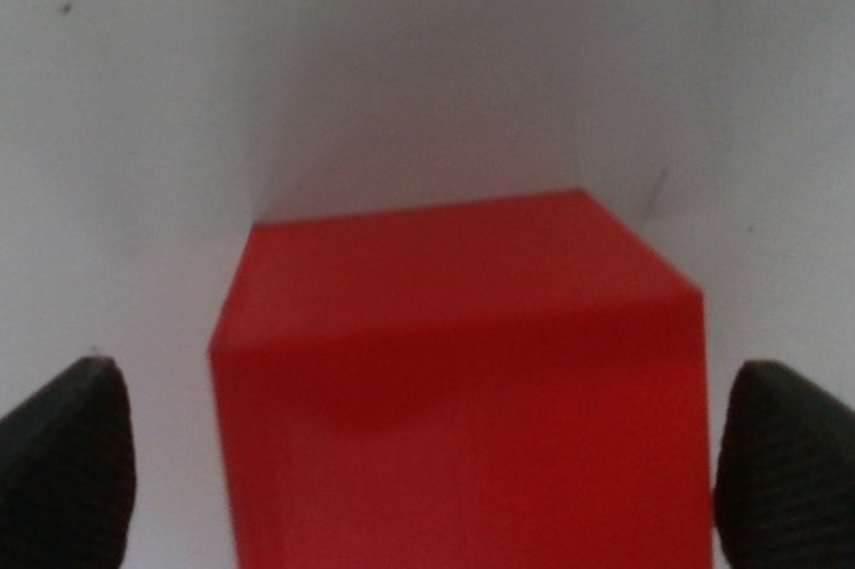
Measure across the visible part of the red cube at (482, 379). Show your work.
Actual size ≈ 5.4 cm
Edge pixels: (212, 379), (704, 379)
Size in pixels = 704 - 212 = 492 px
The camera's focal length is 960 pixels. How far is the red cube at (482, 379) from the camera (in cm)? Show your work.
Depth = focal length * actual size / size in pixels = 960 * 5.4 / 492 = 10.5 cm
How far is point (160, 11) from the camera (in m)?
0.13
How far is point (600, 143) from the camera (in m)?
0.14
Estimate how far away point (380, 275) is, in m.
0.12
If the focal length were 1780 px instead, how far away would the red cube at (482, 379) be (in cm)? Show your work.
Depth = focal length * actual size / size in pixels = 1780 * 5.4 / 492 = 19.5 cm
